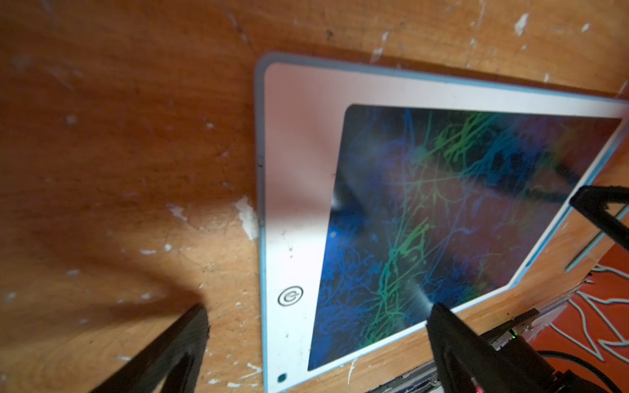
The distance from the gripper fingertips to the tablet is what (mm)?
Roughly 78 mm.
